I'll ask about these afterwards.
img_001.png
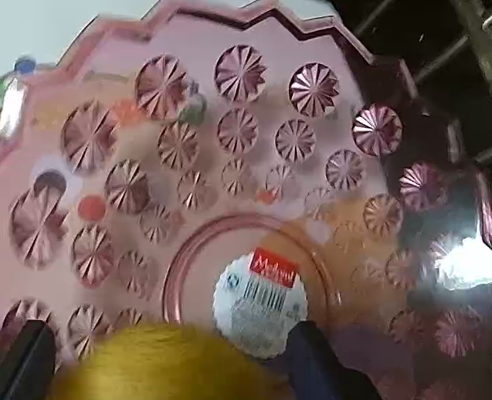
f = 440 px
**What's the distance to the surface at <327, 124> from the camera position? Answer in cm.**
24.1

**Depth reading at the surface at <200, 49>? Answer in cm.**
19.9

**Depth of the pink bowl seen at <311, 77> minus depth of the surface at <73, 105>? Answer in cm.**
6.9

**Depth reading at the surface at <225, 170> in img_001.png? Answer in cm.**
22.9

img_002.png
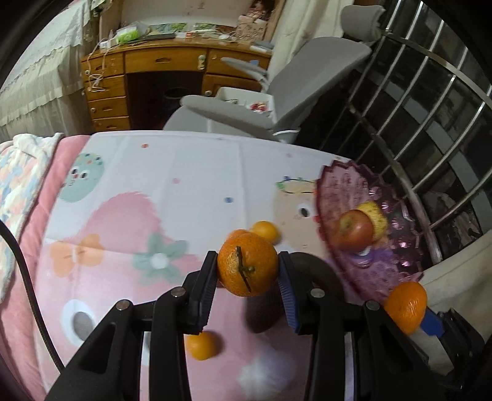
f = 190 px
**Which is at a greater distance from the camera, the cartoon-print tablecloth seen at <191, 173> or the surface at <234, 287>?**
cartoon-print tablecloth seen at <191, 173>

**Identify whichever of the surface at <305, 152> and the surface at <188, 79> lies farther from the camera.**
surface at <188, 79>

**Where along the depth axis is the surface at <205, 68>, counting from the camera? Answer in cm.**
80.5

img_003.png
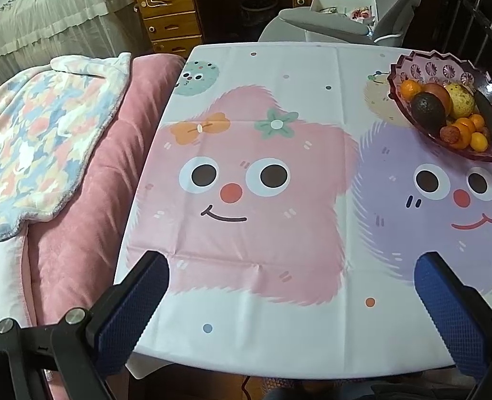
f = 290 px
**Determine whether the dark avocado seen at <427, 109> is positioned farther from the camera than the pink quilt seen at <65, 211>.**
Nope

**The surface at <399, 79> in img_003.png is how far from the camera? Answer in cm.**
43.6

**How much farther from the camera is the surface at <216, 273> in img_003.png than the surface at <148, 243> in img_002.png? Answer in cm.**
16.8

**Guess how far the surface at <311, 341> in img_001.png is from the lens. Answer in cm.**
10.6

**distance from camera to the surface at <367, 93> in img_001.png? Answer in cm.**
23.6

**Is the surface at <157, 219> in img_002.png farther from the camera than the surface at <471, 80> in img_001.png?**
Nope

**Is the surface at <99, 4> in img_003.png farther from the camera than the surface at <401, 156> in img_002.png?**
Yep

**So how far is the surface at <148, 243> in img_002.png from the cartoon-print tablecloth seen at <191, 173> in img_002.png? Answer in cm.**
13.4

